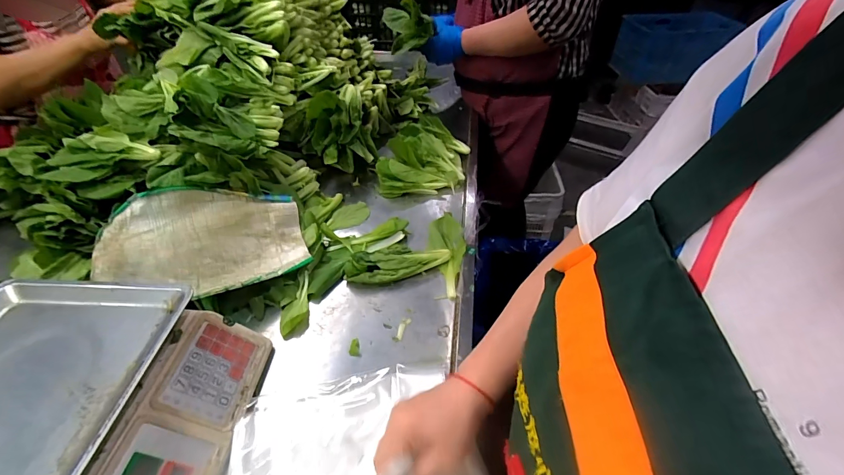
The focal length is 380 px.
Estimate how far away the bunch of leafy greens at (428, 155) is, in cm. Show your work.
Edges: (374, 165), (463, 165)
Real size ≈ 19.5 cm
Apparent size = 463 - 374 = 89 px
Depth = focal length × real size / apparent size = 380 × 19.5 / 89 = 83.3 cm
